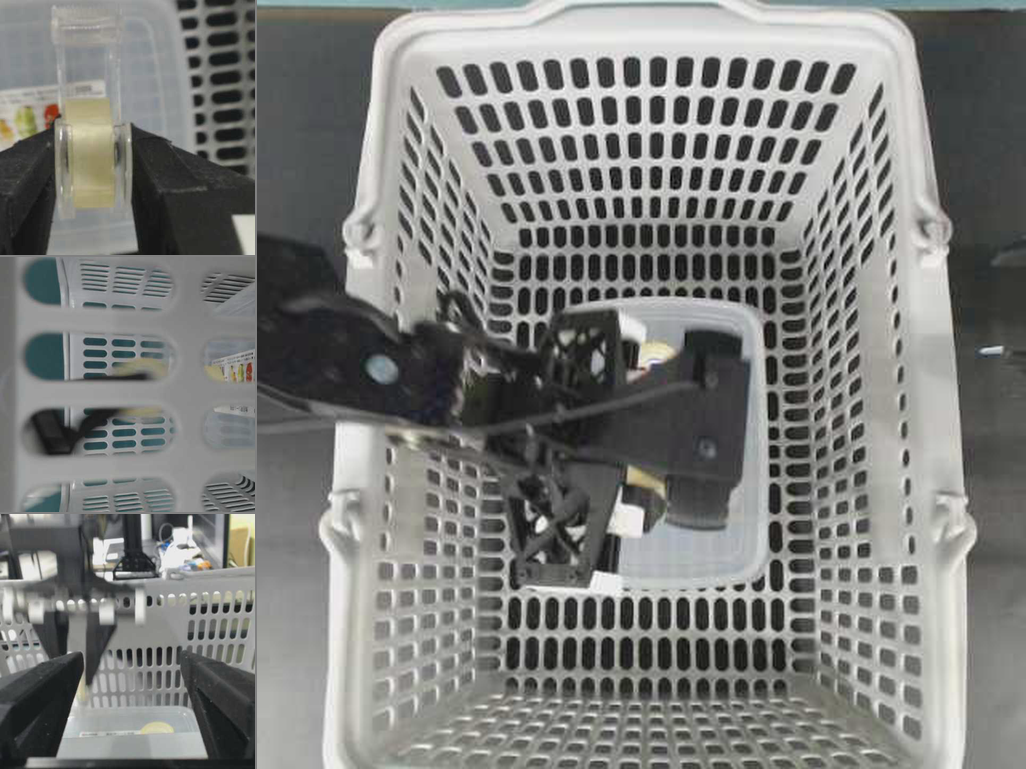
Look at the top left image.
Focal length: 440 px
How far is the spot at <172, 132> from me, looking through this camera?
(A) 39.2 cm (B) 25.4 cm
B
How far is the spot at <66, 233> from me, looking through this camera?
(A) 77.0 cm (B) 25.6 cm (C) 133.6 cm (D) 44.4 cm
B
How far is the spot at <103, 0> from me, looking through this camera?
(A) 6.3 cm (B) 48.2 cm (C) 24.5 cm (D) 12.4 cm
C
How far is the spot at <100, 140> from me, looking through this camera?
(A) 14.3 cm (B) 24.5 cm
A
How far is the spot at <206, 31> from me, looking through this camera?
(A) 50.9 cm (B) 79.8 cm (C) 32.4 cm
C
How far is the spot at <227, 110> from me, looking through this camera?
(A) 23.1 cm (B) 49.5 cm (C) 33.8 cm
C
